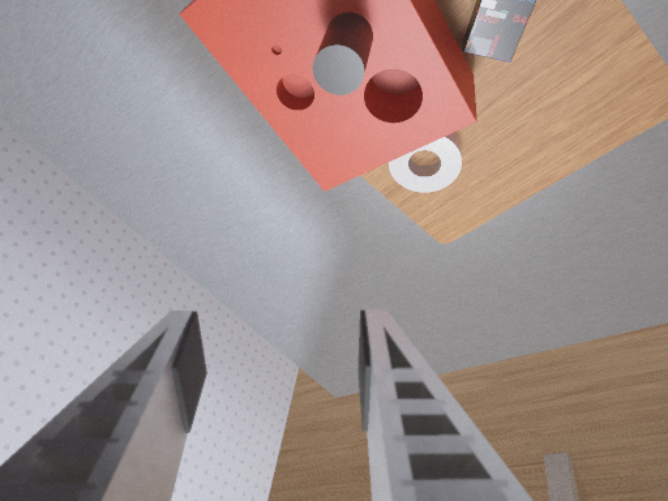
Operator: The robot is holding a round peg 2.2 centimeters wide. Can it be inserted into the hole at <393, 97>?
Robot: yes
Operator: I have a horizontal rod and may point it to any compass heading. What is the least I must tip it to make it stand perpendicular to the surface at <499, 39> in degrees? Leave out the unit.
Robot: 90
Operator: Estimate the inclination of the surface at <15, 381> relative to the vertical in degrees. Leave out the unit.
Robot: 0
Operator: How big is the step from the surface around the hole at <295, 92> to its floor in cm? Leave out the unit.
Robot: 2.1
